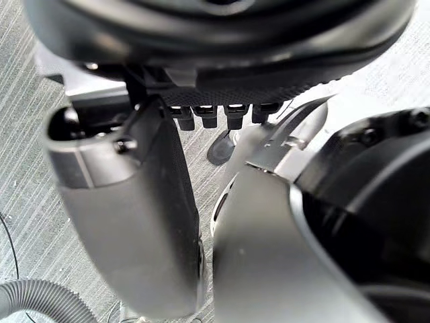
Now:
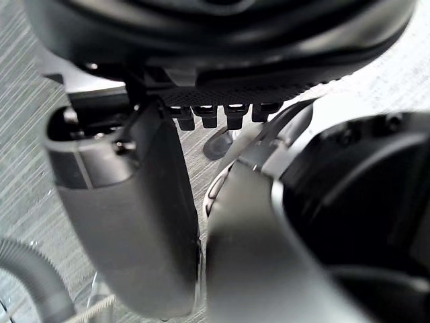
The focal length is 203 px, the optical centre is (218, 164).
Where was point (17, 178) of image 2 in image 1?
[37, 211]
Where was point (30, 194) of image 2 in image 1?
[51, 224]
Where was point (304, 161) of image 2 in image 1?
moved
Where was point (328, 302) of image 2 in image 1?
out of view
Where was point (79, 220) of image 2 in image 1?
on the gripper
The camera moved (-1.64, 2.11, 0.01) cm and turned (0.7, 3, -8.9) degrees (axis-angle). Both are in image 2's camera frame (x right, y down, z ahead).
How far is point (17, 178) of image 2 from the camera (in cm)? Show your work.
Same point in image 1: (37, 211)
Lens distortion: small
Corrected for the turn = (37, 211) rotated by (-0.7, -3, 8.9) degrees = (11, 185)
Parallax in y = 185 - 178 = 7 px, too small to triangulate
Depth ≈ 60.8 cm
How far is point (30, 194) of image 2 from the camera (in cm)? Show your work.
Same point in image 1: (51, 224)
Lens distortion: small
Corrected for the turn = (51, 224) rotated by (-0.7, -3, 8.9) degrees = (24, 201)
Parallax in y = 201 - 194 = 7 px, too small to triangulate
Depth ≈ 61.2 cm
